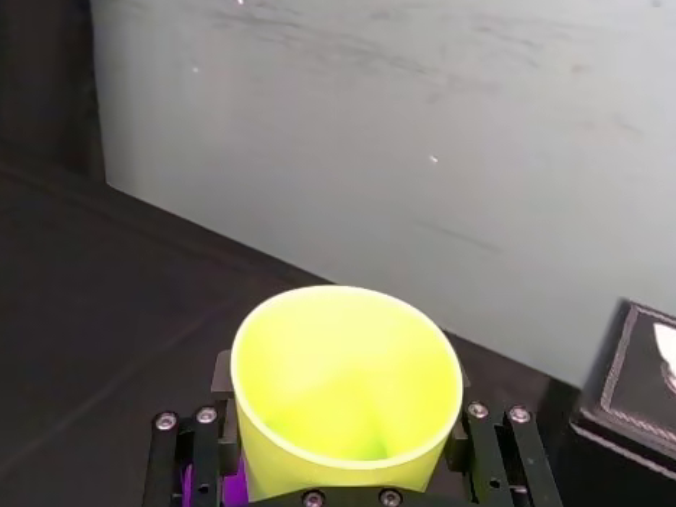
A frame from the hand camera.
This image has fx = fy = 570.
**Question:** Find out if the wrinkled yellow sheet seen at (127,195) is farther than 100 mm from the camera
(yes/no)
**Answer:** Not in frame.

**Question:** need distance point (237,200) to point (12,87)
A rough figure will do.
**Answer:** 367 mm.

